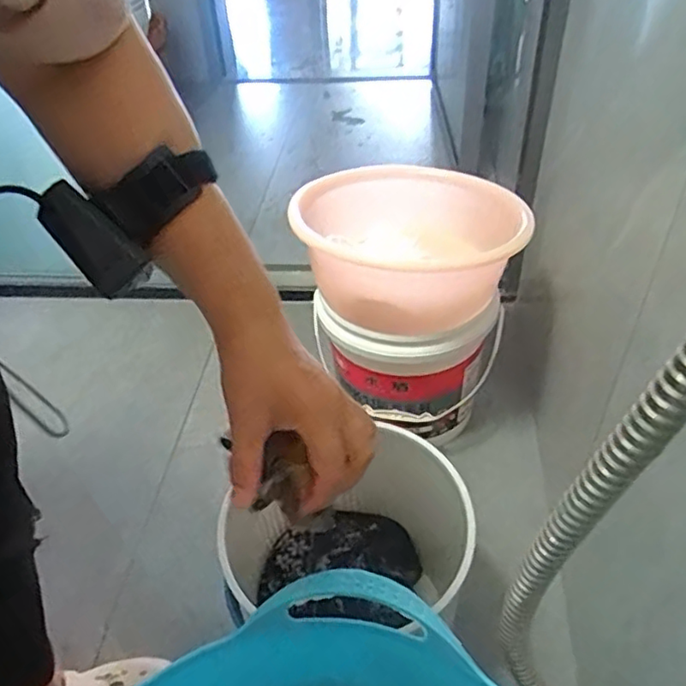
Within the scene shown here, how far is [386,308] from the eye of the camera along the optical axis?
0.799m

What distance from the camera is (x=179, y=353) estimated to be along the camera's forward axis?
1.174 m

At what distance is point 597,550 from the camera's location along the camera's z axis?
633 mm

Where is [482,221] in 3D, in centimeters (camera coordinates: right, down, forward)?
(19.8, -17.3, 88.8)

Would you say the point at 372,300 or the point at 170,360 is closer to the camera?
the point at 372,300

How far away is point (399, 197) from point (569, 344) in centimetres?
32.4

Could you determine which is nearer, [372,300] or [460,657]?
[460,657]

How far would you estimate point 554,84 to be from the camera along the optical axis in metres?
0.947

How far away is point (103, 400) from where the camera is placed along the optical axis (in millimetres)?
1171

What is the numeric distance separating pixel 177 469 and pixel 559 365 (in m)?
0.657

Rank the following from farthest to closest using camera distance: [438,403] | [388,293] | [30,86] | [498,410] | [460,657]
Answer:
[498,410], [438,403], [388,293], [460,657], [30,86]

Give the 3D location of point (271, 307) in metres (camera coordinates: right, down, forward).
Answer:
(-0.045, -0.023, 0.393)

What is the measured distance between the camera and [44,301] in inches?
49.99

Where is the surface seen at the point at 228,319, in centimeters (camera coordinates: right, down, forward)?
(-7.2, -1.5, 39.0)

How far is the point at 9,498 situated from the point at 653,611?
676mm

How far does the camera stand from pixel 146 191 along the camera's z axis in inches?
14.67

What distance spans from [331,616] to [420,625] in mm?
66

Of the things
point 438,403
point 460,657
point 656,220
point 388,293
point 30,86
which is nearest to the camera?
point 30,86

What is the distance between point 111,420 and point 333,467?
2.859 feet

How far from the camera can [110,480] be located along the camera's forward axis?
1089 millimetres

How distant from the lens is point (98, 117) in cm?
36.3

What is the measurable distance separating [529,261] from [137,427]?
2.587 ft
